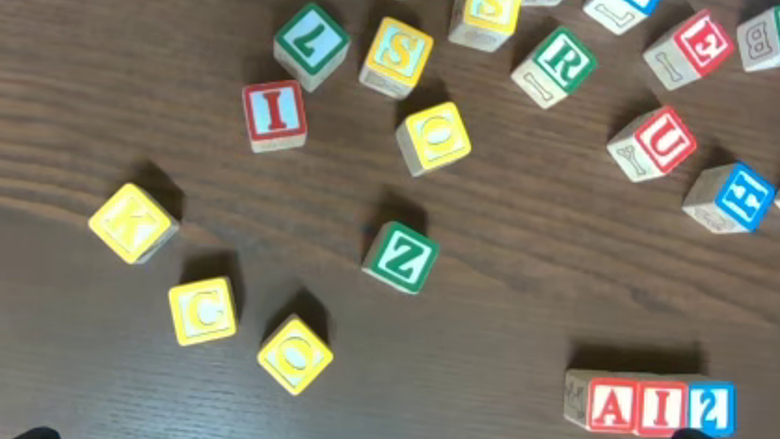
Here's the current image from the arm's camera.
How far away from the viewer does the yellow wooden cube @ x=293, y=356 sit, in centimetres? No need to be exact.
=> Approximately 31 centimetres.
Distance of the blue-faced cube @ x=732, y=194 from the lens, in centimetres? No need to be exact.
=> Approximately 35 centimetres.
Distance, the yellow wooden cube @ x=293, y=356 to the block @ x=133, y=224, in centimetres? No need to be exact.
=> Approximately 11 centimetres.
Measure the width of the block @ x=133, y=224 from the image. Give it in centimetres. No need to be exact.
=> Approximately 3 centimetres.
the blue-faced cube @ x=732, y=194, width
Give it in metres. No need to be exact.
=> Approximately 0.04 metres.
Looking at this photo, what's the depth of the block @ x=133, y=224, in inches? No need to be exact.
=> Approximately 12 inches.
